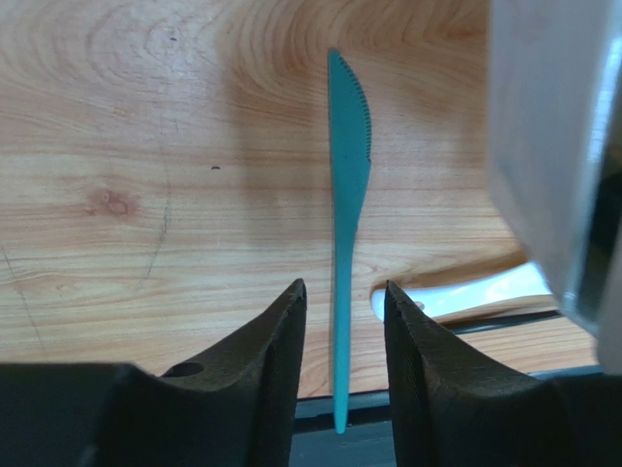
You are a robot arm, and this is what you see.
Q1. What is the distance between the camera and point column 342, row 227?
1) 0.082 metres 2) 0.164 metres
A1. 2

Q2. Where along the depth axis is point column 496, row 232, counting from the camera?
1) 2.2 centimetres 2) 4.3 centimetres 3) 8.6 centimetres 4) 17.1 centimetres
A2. 4

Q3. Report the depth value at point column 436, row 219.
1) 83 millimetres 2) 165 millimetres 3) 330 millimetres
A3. 2

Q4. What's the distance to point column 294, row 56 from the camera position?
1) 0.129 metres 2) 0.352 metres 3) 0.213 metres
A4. 1

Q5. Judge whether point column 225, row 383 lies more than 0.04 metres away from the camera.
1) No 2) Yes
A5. 2

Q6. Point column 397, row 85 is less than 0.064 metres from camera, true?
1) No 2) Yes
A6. 1

